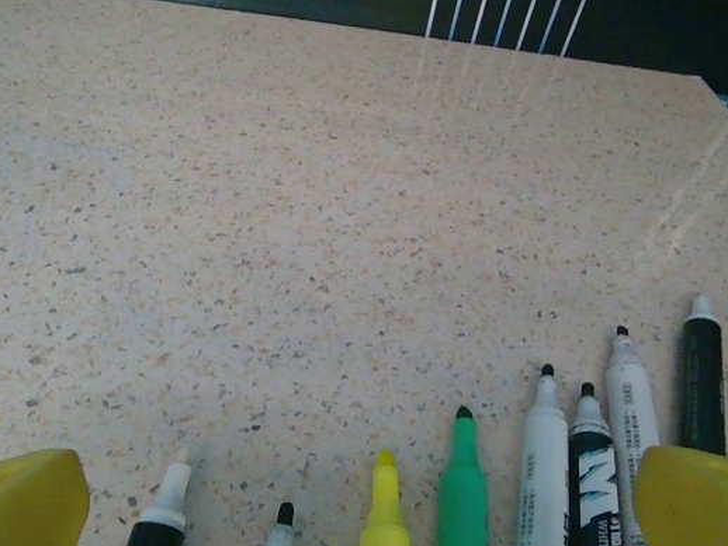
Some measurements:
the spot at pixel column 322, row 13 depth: 0.422 meters
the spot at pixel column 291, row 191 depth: 0.275 meters
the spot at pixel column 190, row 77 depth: 0.338 meters
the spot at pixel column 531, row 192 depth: 0.303 meters
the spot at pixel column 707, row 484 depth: 0.076 meters
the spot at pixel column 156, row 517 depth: 0.149 meters
